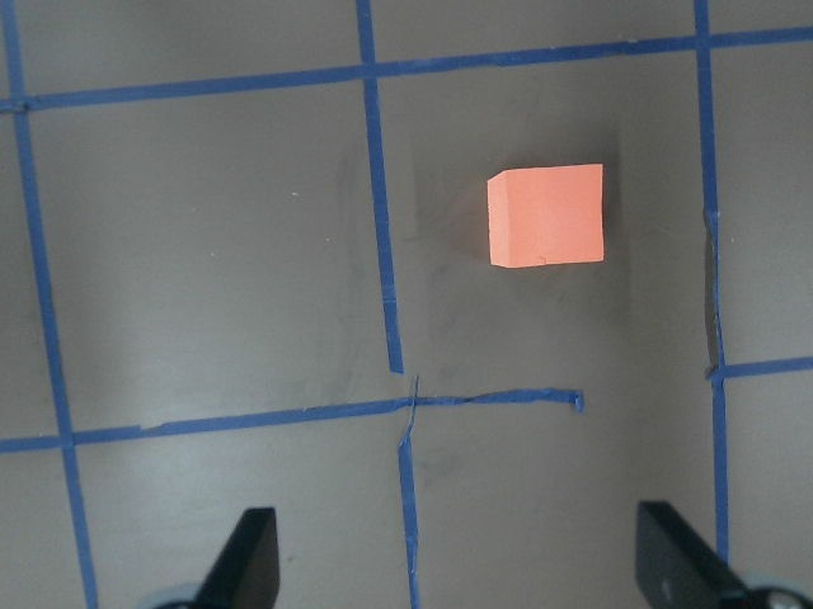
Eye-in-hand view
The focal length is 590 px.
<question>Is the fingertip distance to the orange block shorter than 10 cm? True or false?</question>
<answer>false</answer>
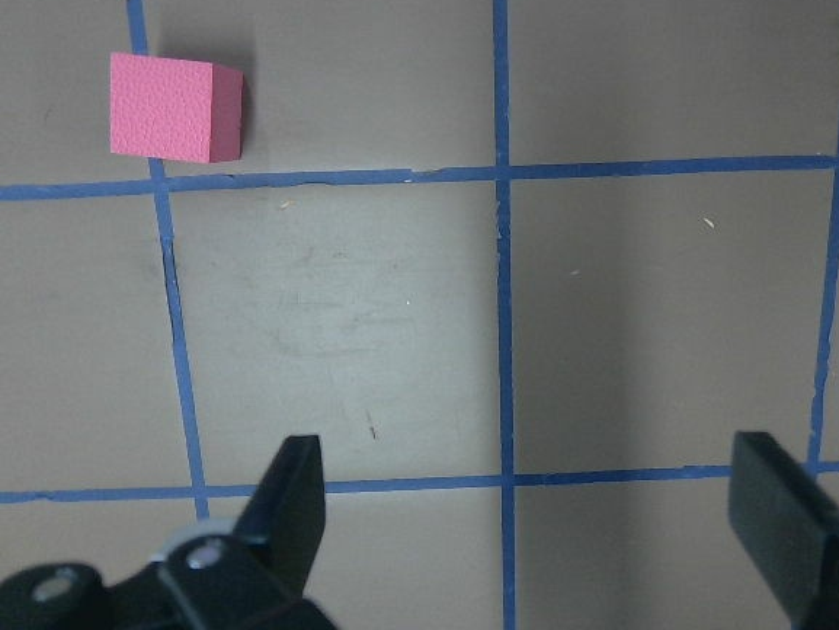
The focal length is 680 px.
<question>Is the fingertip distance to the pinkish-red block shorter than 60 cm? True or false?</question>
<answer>true</answer>
